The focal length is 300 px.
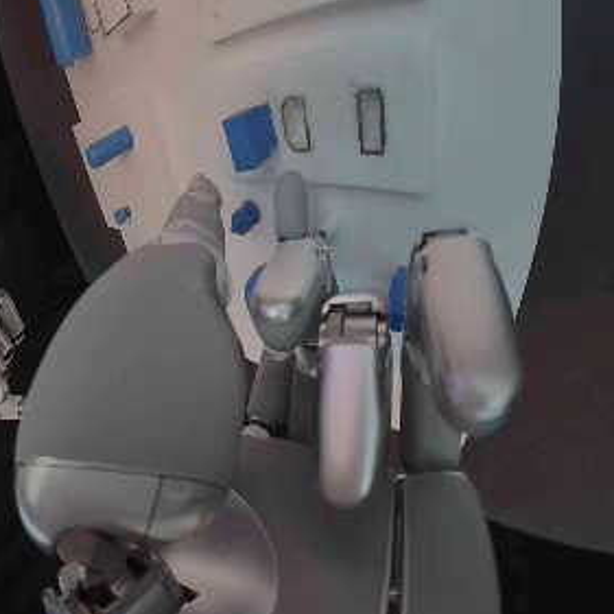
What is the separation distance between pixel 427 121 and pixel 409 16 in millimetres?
34

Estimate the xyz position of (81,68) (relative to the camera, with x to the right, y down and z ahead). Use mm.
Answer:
(-192, -169, 177)

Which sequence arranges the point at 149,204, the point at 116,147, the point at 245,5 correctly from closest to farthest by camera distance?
the point at 245,5
the point at 116,147
the point at 149,204

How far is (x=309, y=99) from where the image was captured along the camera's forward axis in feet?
0.402

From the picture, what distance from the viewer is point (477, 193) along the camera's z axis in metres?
0.120

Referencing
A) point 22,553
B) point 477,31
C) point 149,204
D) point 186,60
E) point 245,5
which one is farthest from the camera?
point 22,553

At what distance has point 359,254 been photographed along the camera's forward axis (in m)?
0.167

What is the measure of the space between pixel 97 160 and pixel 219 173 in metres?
0.089

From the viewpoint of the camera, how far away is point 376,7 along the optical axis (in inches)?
3.75

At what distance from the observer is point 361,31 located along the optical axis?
0.103 meters

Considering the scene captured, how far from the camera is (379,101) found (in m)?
0.111

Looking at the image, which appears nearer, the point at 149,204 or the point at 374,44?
the point at 374,44

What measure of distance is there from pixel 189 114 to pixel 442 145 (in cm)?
14.6

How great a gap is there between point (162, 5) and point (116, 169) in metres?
0.129

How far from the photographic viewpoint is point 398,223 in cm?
14.6

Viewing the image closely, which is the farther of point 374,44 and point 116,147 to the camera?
point 116,147

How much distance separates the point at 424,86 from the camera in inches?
4.00

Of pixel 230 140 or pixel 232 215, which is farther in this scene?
pixel 232 215

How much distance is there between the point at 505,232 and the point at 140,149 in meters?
0.232

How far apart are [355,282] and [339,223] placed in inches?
1.24

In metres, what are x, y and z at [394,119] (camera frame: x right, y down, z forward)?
(0.038, -0.060, 0.113)

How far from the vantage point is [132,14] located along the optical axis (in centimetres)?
11.6

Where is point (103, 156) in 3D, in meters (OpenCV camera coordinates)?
(-0.139, -0.083, 0.164)
